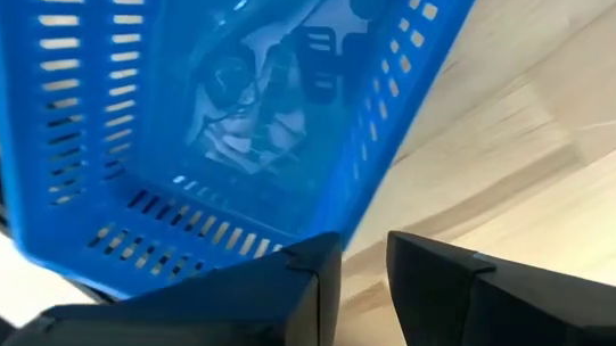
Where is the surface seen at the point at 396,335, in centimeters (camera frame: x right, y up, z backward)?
(4.8, -8.8, -19.3)

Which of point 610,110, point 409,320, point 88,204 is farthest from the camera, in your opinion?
point 88,204

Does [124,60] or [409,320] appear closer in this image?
[409,320]

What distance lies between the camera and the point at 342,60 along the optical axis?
142mm

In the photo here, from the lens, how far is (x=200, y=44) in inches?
5.96

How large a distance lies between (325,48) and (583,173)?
0.115m

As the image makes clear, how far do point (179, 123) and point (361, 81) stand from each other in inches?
3.27

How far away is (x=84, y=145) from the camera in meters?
0.149

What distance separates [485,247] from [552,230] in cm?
2.9

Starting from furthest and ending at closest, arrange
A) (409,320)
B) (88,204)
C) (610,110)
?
(88,204)
(610,110)
(409,320)

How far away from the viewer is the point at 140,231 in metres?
0.169

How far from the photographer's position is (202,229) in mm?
179

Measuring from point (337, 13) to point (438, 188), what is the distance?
3.24 inches

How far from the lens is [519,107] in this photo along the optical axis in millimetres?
137

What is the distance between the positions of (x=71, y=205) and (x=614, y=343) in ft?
0.575

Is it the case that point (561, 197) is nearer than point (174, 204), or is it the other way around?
point (561, 197)

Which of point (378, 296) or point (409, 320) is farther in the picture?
point (378, 296)

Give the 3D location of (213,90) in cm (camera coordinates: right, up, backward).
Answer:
(-3.9, 3.5, -15.9)

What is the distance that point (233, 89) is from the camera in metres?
0.157

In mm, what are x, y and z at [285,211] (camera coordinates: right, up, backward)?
(-11, -18, -177)

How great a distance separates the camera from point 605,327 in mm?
33

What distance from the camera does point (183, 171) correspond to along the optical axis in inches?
7.03
